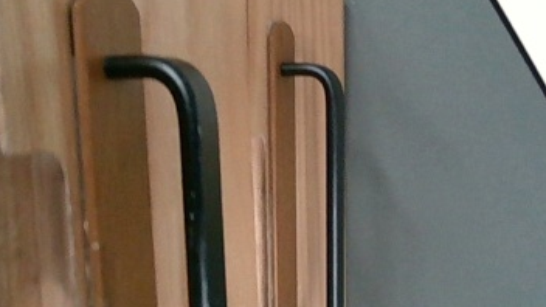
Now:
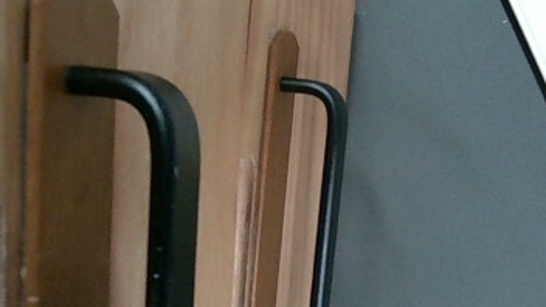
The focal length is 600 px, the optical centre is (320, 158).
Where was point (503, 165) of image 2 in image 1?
[494, 128]
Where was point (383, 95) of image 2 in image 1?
[377, 75]
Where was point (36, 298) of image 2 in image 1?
[97, 245]
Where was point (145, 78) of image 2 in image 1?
[167, 60]
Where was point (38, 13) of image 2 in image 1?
[78, 15]
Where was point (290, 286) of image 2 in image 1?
[308, 254]
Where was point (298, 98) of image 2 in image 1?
[298, 81]
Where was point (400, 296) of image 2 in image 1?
[412, 260]
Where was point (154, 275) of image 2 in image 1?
[190, 217]
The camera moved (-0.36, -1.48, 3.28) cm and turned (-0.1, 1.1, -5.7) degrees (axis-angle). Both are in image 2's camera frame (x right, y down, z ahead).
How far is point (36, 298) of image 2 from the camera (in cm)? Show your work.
Match in image 1: (97, 245)
Lens distortion: small
Without the rotation = (97, 245) rotated by (0.1, -1.1, 5.7) degrees = (76, 221)
Shift in y = 221 − 298 = -77 px
Pixels from centre = 221 − 158 = 63 px
Depth = (focal length × move down − pixels from centre × move ahead) ÷ shift = (600 × (-1.48) − 63 × 3.28) ÷ (-77) = (-888 − 206.64) ÷ (-77) = -1094.64 ÷ (-77) = 14.2 cm
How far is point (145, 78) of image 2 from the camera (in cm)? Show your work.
Match in image 1: (167, 60)
Lens distortion: small
Without the rotation = (167, 60) rotated by (0.1, -1.1, 5.7) degrees = (165, 43)
Shift in y = 43 − 78 = -35 px
Pixels from centre = 43 − 158 = -115 px
Depth = (focal length × move down − pixels from centre × move ahead) ÷ shift = (600 × (-1.48) − (-115) × 3.28) ÷ (-35) = (-888 − (-377.2)) ÷ (-35) = -510.8 ÷ (-35) = 14.6 cm
